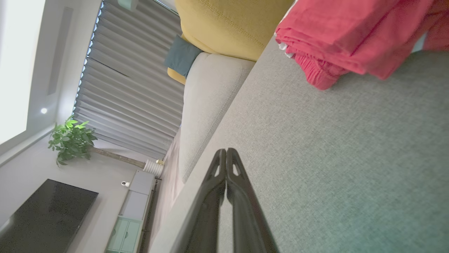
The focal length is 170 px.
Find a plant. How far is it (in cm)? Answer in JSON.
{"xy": [70, 140], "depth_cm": 290.6}
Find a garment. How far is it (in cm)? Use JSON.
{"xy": [350, 38], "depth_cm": 10.1}
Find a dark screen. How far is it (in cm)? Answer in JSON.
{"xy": [42, 214], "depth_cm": 207.2}
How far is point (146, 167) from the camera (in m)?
3.445
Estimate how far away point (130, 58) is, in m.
3.233
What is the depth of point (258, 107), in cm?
26.5
